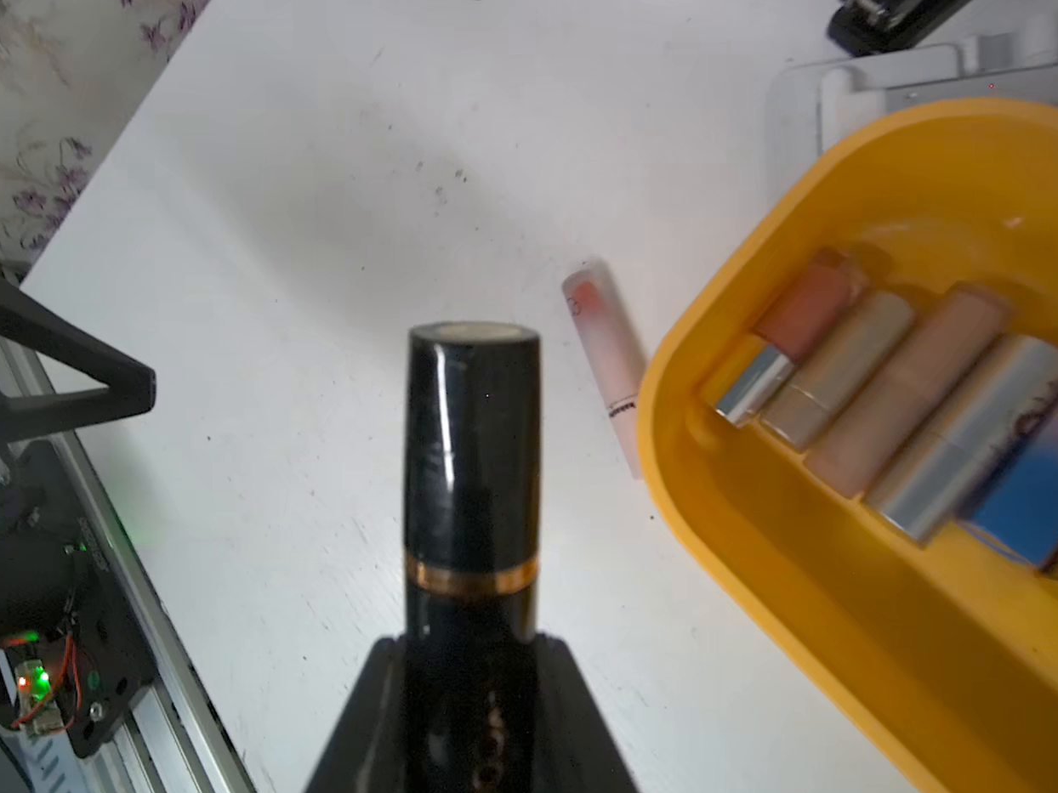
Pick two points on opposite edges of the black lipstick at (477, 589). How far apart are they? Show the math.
Actual size: about 1.8 cm
Opposite edges: (405, 589), (536, 589)
Size in the image = 536 - 405 = 131 px
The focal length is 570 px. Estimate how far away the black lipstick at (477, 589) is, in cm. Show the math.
Depth = focal length * actual size / size in the image = 570 * 1.8 / 131 = 7.8 cm
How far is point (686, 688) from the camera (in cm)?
23.0
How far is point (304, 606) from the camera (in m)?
0.31
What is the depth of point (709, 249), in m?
0.26
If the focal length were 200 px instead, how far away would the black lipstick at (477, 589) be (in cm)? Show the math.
Depth = focal length * actual size / size in the image = 200 * 1.8 / 131 = 2.7 cm
